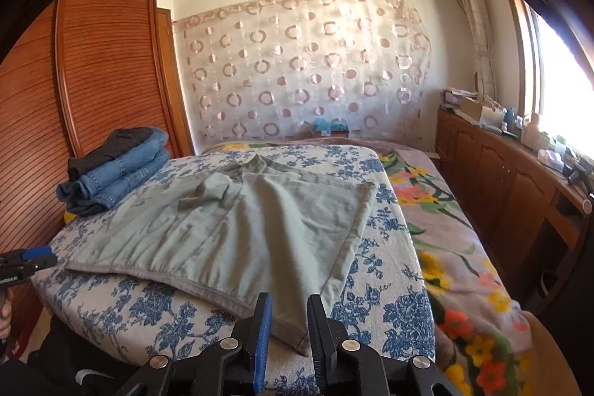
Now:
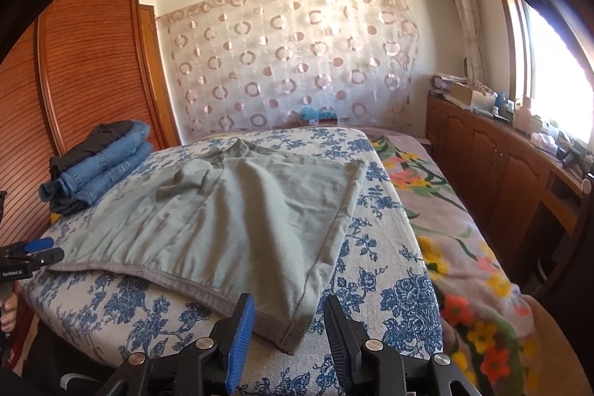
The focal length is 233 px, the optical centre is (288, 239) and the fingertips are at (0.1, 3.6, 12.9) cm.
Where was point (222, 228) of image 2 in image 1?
[244, 242]
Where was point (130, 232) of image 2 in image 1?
[153, 239]
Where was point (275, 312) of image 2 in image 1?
[293, 320]
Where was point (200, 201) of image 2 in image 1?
[221, 215]
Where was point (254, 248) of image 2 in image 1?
[274, 263]
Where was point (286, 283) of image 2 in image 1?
[304, 295]
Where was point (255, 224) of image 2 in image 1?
[274, 239]
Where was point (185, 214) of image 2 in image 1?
[208, 226]
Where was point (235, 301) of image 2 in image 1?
[255, 306]
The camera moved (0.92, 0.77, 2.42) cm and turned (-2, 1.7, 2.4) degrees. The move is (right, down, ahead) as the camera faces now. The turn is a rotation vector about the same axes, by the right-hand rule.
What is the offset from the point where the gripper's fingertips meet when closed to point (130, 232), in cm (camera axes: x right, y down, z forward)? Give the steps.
In image 1: (153, 239)
Lens distortion: too large to triangulate
Depth by eye ≈ 22.9 cm
Right of the camera ≈ -18.6 cm
Down from the camera ≈ -0.9 cm
Offset = (right, down, depth) − fingertips = (-18.6, -0.9, 22.9) − (0.1, 3.6, 12.9) = (-18.7, -4.5, 10.0) cm
Would closing now pinch that exact spot? no
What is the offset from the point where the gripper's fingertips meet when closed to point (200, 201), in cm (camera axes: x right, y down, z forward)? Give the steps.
In image 1: (221, 215)
Lens distortion: too large to triangulate
Depth by eye ≈ 25.5 cm
Right of the camera ≈ -10.2 cm
Down from the camera ≈ -4.4 cm
Offset = (right, down, depth) − fingertips = (-10.2, -4.4, 25.5) − (0.1, 3.6, 12.9) = (-10.3, -8.0, 12.6) cm
Would closing now pinch that exact spot? no
